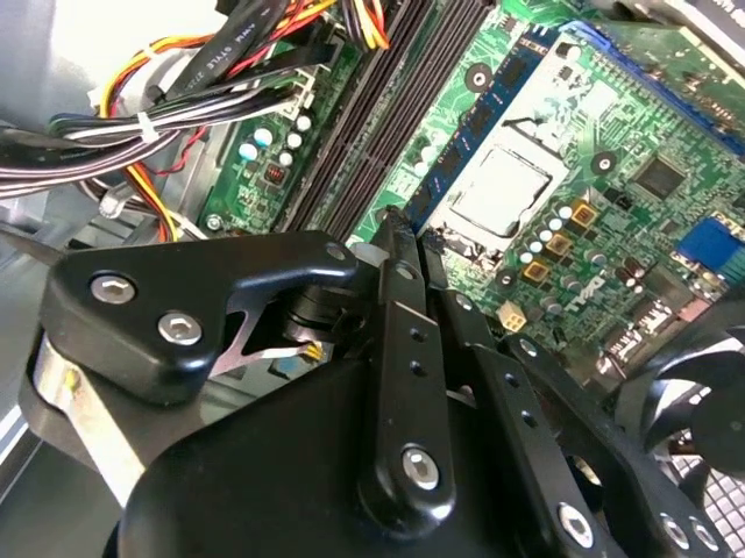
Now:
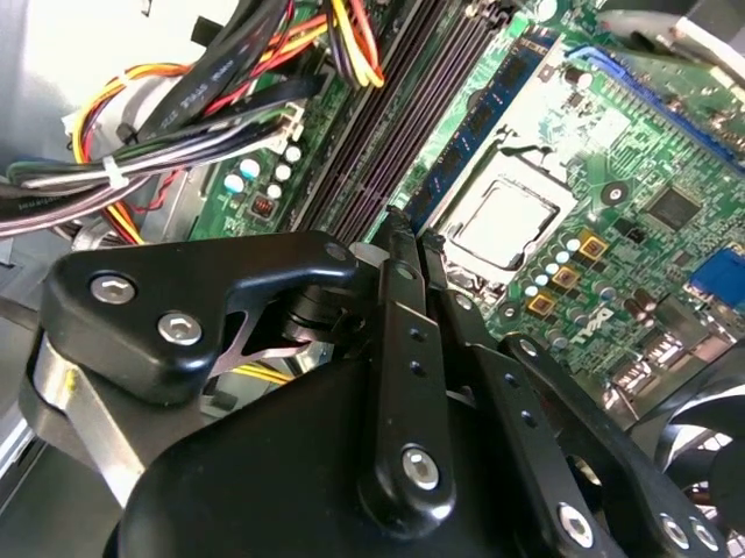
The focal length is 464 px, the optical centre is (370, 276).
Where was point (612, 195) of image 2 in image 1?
[602, 165]
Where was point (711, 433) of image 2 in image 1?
[696, 389]
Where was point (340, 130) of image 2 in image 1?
[347, 98]
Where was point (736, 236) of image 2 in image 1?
[719, 206]
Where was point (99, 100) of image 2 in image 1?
[125, 72]
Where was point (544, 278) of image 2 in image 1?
[538, 245]
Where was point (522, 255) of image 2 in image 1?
[517, 222]
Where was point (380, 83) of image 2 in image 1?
[386, 46]
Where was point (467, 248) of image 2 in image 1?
[465, 215]
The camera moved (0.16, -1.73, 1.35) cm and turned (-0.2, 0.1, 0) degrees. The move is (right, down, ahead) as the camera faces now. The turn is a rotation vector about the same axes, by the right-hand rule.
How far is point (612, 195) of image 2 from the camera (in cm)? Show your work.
Match in image 1: (602, 165)
Lens distortion: small
Without the rotation = (602, 165) rotated by (0.2, -0.1, 0) degrees = (601, 163)
Shift in y = 163 - 195 = -32 px
Pixels from centre = 163 - 276 = -113 px
Depth = (focal length * move down - pixels from centre * move ahead) / shift = (464 * (-1.73) - (-113) * 1.35) / (-32) = (-802.72 - (-152.55)) / (-32) = -650.17 / (-32) = 20.3 cm
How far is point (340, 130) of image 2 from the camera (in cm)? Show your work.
Match in image 1: (347, 98)
Lens distortion: small
Without the rotation = (347, 98) rotated by (0.2, -0.1, 0) degrees = (346, 96)
Shift in y = 96 - 130 = -34 px
Pixels from centre = 96 - 276 = -180 px
Depth = (focal length * move down - pixels from centre * move ahead) / shift = (464 * (-1.73) - (-180) * 1.35) / (-34) = (-802.72 - (-243)) / (-34) = -559.72 / (-34) = 16.5 cm
